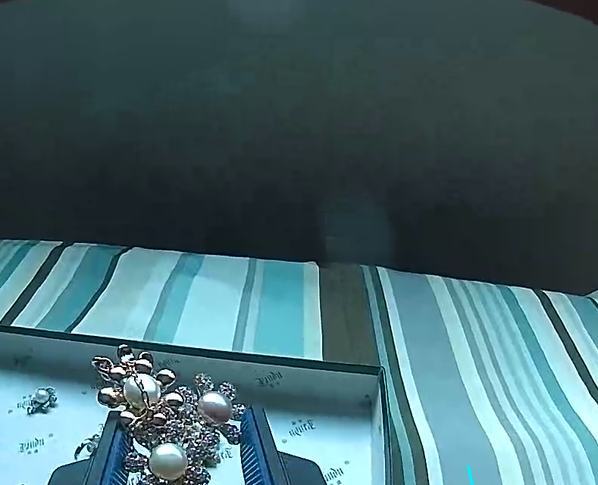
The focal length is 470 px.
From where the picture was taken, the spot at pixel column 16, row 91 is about 60.9 cm away.
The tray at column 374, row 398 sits 30.4 cm from the camera.
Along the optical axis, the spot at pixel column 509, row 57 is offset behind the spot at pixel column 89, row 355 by 28.5 cm.
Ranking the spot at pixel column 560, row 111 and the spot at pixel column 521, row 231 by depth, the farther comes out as the spot at pixel column 521, row 231.
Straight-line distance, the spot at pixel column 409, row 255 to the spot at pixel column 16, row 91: 68.5 cm.
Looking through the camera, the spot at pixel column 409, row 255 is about 75.4 cm away.
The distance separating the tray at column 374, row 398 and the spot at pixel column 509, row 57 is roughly 54.3 cm.
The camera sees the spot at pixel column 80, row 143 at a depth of 65.8 cm.
